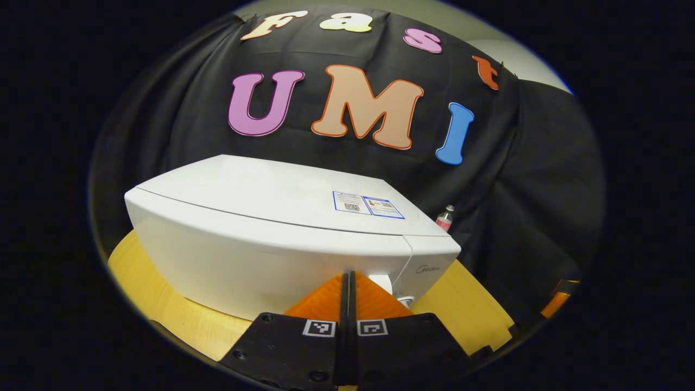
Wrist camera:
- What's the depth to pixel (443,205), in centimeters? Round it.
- 63cm or so.
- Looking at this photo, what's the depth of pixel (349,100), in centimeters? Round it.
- Estimated at 47cm.
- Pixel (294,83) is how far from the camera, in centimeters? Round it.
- Roughly 43cm from the viewpoint.
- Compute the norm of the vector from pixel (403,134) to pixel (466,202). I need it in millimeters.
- Just about 452mm.
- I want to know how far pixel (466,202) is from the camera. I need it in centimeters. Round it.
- It's roughly 65cm from the lens.
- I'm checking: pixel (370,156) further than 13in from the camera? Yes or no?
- Yes
